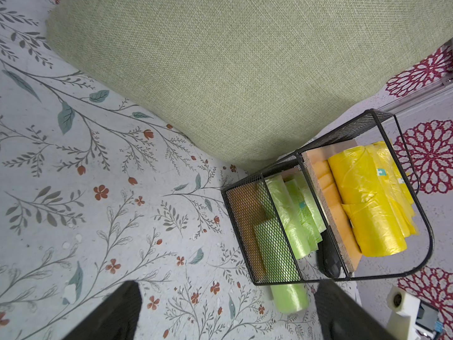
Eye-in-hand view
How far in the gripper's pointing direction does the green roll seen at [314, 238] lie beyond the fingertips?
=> 24.8 cm.
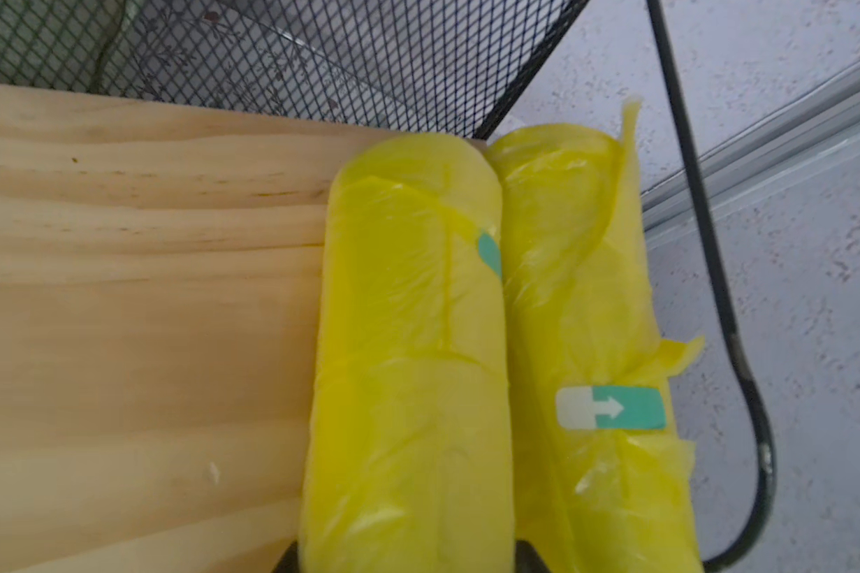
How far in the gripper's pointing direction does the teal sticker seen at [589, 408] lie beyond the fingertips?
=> 3.6 cm.
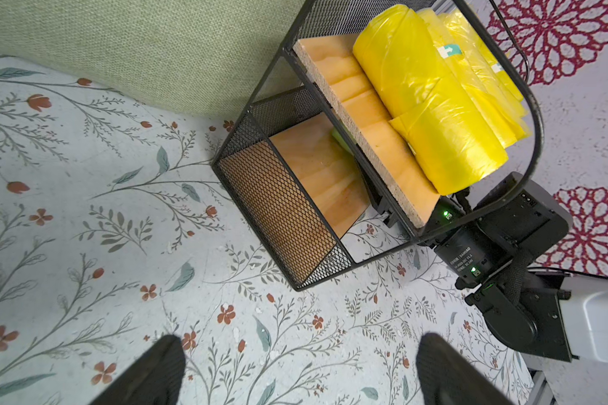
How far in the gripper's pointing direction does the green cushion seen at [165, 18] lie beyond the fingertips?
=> 16.1 cm.
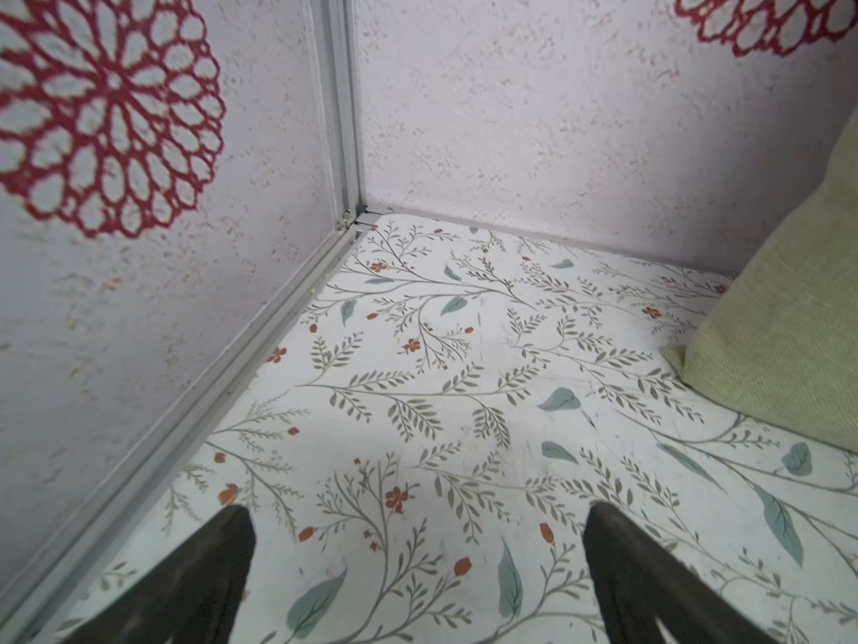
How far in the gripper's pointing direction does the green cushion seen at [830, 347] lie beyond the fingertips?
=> 10.3 cm.
